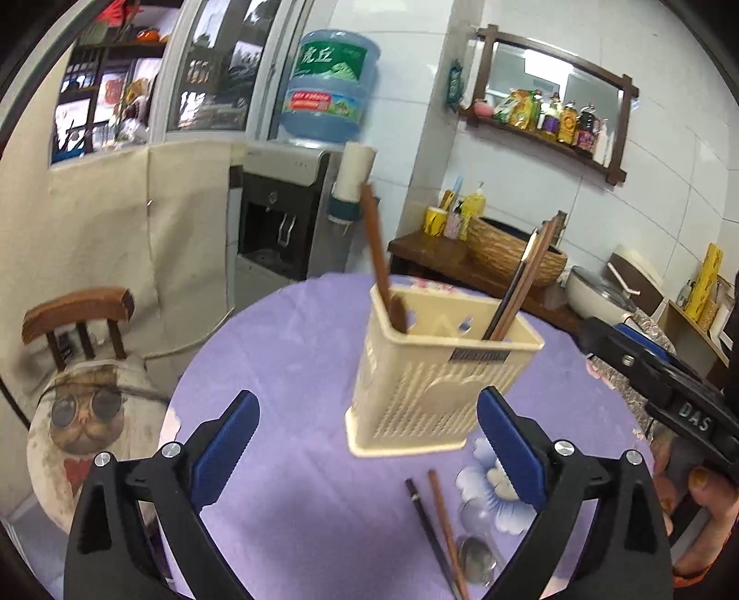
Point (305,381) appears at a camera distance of 32.2 cm.
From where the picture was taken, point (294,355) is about 35.4 cm away.
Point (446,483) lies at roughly 24.1 cm from the camera.
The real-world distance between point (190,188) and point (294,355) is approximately 69.1 cm.
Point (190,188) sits 67.2 cm from the camera.
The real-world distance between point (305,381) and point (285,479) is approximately 12.8 cm.
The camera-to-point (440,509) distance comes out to 21.1 cm.
